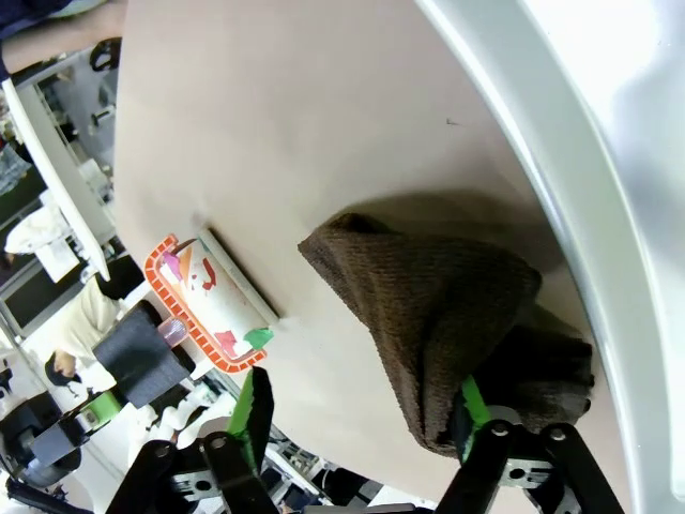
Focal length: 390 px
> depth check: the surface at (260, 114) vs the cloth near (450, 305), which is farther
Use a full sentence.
Between the surface at (260, 114) and the cloth near (450, 305), the one lying at greater depth is the surface at (260, 114).
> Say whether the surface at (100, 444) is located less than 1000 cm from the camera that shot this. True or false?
True.
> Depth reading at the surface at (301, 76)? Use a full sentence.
Measured from the camera, the surface at (301, 76) is 16.1 cm away.
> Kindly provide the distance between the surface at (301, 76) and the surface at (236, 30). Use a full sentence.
The distance from the surface at (301, 76) to the surface at (236, 30) is 4.8 cm.
